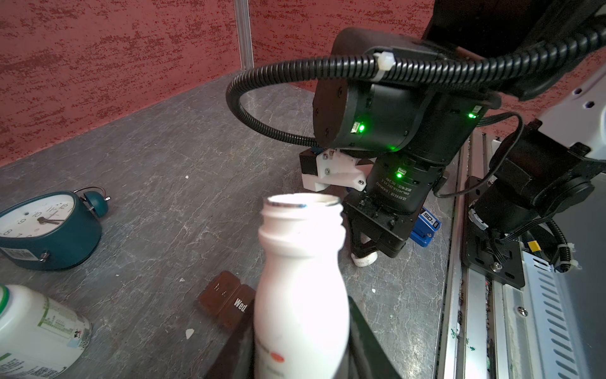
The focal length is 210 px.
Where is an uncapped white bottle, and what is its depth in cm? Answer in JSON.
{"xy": [300, 262], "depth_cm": 6.4}
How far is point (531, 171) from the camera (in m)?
0.244
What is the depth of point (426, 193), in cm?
19.3
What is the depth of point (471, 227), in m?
0.327
